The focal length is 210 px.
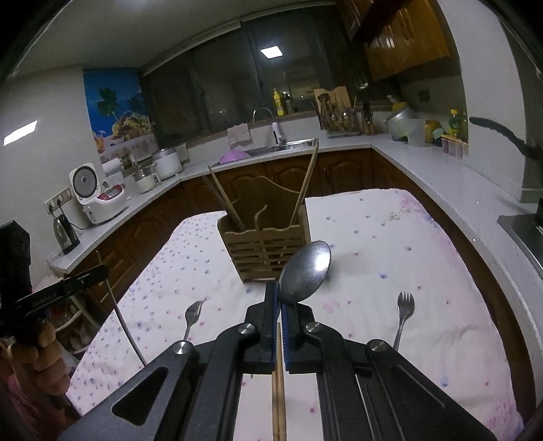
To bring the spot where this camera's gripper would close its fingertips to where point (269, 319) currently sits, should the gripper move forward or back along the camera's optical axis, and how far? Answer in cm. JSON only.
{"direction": "back", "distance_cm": 4.2}

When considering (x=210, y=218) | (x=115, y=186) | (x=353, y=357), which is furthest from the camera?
(x=115, y=186)

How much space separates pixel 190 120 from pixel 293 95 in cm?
113.4

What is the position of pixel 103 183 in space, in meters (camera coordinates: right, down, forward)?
(-1.393, -0.407, 1.224)

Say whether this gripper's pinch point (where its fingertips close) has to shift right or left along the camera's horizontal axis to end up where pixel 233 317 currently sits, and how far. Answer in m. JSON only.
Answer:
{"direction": "left", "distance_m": 0.073}

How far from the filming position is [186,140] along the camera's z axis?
1999mm

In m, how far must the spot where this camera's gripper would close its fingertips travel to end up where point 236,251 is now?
0.254

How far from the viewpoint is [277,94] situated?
1.501m

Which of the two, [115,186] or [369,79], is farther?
[369,79]

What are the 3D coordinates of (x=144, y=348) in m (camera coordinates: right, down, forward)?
(-0.246, 0.215, 0.291)

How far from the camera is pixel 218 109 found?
1.810 meters

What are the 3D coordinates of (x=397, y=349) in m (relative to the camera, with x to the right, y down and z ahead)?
(0.163, 0.155, 0.214)

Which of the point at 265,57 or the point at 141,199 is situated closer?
the point at 141,199

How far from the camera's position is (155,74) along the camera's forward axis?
1.612 metres

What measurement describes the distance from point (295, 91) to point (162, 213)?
1545 mm

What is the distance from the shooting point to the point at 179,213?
1.496 meters

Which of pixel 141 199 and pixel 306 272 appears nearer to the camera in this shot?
pixel 306 272

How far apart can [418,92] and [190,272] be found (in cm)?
186.4

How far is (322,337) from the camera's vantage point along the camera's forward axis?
2.90 inches

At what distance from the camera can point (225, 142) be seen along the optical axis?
182.9 cm

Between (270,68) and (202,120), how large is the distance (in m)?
0.896

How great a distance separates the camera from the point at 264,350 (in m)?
0.072

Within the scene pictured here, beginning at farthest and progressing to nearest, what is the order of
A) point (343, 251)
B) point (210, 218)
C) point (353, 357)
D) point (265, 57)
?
point (265, 57) > point (210, 218) > point (343, 251) > point (353, 357)

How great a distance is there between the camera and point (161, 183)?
1.533 m

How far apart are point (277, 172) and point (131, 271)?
1.123 meters

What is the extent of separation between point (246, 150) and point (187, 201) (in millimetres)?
720

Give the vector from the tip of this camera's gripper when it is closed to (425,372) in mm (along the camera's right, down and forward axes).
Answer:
(188, 139, 37)
